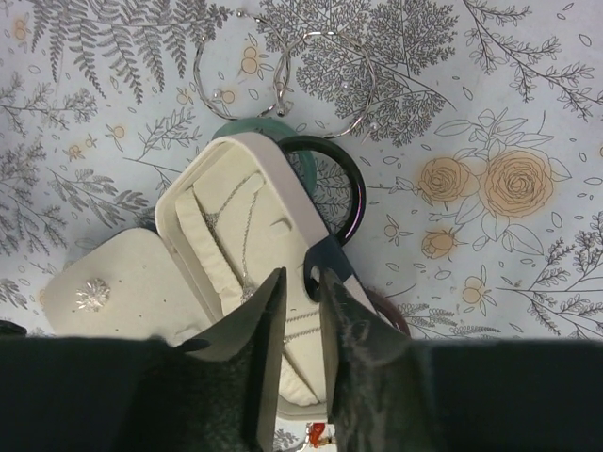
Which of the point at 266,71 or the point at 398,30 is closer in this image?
the point at 398,30

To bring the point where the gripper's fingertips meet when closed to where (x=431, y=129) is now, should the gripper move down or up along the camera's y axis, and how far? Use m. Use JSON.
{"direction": "up", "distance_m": 0.078}

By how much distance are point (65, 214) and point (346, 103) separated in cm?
22.9

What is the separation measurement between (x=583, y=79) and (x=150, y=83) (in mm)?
264

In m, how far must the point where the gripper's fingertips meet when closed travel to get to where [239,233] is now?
0.085

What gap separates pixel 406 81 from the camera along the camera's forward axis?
217mm

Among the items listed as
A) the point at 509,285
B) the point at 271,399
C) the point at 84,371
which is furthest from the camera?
the point at 509,285

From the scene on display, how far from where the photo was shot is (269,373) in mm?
97

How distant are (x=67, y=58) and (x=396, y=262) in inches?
10.72

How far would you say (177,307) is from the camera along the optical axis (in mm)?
235

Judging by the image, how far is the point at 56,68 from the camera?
0.266 meters

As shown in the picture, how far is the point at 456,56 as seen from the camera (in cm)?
20.9

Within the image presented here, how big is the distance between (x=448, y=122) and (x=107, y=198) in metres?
0.242

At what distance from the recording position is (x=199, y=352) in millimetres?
69

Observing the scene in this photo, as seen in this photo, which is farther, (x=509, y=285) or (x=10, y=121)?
(x=10, y=121)

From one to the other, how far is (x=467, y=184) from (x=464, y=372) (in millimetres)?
207

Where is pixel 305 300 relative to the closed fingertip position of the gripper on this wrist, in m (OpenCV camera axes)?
(0.001, 0.022, 0.062)

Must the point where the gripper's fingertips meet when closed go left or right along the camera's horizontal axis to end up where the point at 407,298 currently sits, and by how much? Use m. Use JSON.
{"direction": "right", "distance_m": 0.067}

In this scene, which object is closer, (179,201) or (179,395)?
(179,395)

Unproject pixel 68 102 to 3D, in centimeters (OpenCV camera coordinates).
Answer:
(-17.4, -9.4, 26.8)

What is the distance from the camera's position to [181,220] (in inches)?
9.30

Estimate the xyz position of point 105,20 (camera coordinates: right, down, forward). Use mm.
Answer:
(-137, -145, 252)

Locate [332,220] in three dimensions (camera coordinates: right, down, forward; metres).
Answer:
(0.018, -0.006, 0.240)

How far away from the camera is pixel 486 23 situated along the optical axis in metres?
0.203

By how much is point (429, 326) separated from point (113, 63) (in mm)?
279

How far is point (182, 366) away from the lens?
4.1cm

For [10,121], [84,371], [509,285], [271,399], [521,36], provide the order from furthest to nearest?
[10,121]
[509,285]
[521,36]
[271,399]
[84,371]
